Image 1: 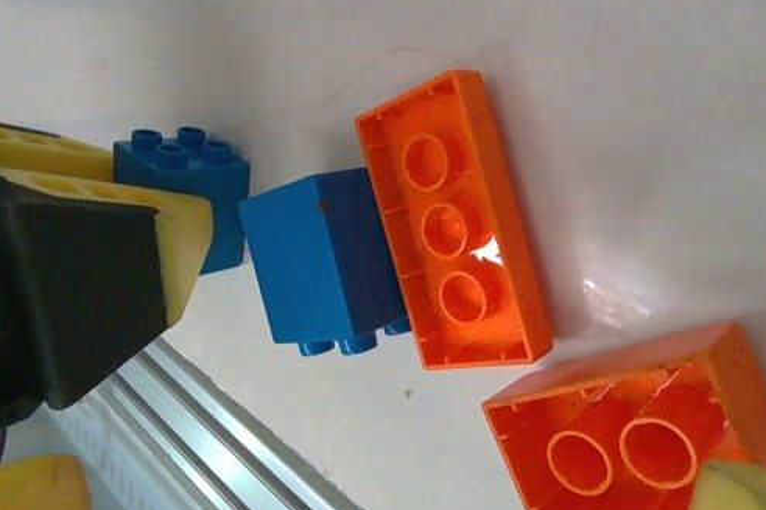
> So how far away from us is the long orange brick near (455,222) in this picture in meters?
The depth is 0.140 metres.
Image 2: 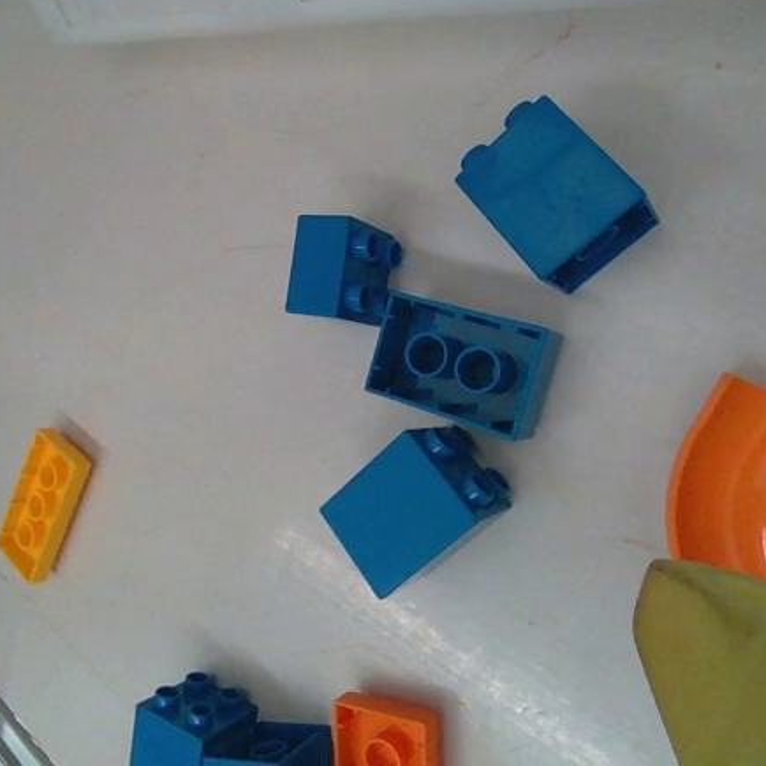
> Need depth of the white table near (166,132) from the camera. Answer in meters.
The depth is 0.301 metres.
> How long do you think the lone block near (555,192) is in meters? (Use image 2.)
Around 0.047 metres long.
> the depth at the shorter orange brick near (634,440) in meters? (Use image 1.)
Close to 0.109 metres.
